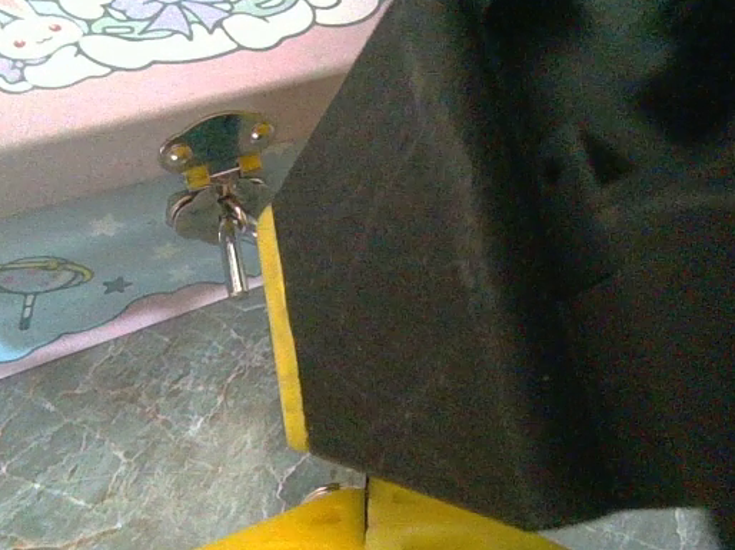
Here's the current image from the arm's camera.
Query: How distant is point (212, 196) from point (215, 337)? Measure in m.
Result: It's about 0.052 m.
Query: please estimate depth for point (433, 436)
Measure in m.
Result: Roughly 0.054 m.
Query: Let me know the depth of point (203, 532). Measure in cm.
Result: Estimated at 12.6 cm.
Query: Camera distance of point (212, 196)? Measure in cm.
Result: Roughly 11.3 cm from the viewpoint.
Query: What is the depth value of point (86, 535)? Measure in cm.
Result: Around 12.2 cm.
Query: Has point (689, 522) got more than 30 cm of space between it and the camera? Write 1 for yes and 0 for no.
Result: 0
